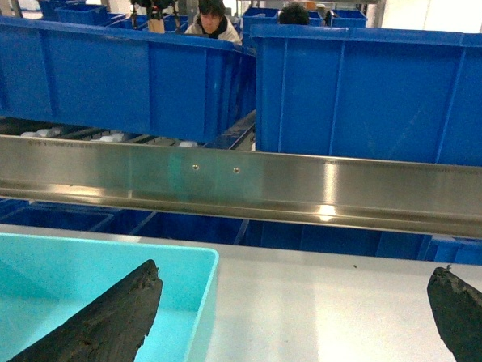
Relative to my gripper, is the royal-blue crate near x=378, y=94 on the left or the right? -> Looks like right.
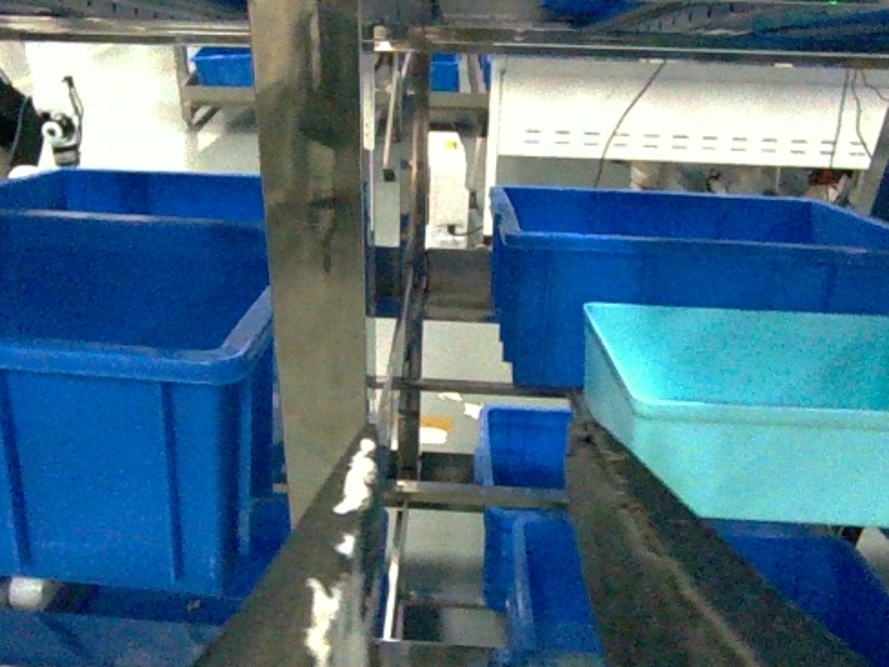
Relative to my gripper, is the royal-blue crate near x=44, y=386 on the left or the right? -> Looks like left.
